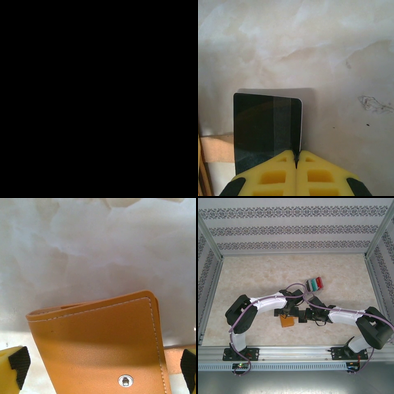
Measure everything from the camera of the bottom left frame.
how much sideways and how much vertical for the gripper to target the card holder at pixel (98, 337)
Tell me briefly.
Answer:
You'd go 0.4 centimetres left and 1.5 centimetres up.
